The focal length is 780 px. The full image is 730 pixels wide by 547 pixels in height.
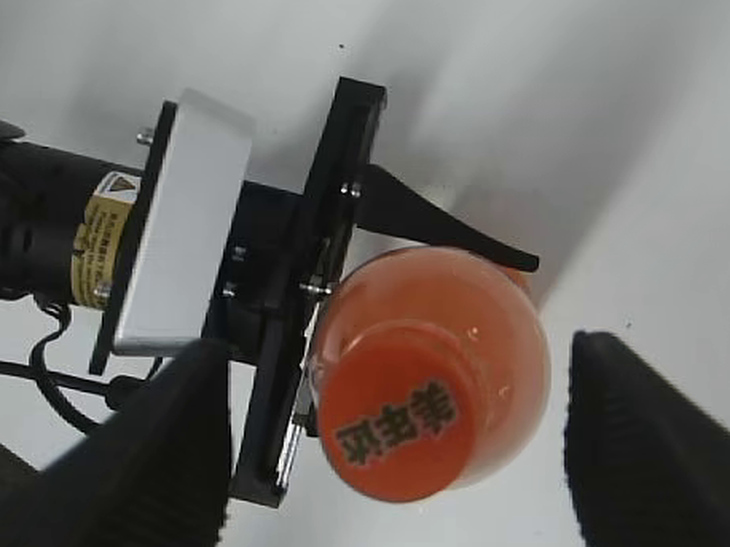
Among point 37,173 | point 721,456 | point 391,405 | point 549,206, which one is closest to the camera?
point 721,456

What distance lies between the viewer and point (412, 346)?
0.453ft

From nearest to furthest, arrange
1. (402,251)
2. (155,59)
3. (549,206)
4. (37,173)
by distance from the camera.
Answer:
1. (402,251)
2. (37,173)
3. (549,206)
4. (155,59)

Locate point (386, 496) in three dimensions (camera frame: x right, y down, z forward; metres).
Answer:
(0.004, 0.038, 0.137)

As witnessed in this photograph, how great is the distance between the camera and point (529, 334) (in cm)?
18.5

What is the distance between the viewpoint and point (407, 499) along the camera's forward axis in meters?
0.137

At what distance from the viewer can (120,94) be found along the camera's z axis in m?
0.398

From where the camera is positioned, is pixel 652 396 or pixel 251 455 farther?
pixel 251 455

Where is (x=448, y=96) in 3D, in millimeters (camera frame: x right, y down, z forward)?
(39, -84, 364)

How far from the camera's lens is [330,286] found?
0.270 m

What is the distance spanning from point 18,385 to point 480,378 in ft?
1.098

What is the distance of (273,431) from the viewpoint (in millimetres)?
289

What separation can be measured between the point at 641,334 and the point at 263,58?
0.728 feet

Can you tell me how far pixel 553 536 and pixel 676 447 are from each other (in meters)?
0.302

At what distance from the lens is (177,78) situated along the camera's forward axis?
39.2cm

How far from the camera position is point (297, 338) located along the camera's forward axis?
11.03 inches

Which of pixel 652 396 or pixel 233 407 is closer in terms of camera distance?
pixel 652 396

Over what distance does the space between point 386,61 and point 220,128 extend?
6.83 inches

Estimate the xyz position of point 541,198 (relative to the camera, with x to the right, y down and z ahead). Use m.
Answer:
(0.082, -0.035, 0.358)

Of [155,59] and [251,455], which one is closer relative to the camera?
[251,455]

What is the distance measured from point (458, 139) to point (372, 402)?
0.247 meters

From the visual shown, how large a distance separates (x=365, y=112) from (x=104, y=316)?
12.7 cm

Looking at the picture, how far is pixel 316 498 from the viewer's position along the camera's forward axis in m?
0.387
